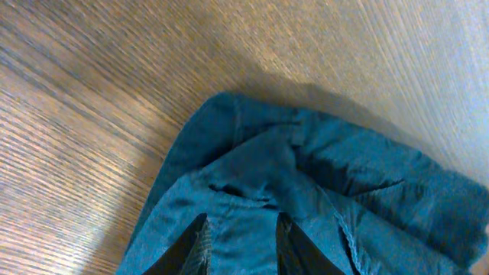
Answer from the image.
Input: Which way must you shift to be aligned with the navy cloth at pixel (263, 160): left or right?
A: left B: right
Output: B
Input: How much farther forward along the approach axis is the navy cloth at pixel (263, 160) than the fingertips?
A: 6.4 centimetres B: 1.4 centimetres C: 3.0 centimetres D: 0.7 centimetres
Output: A
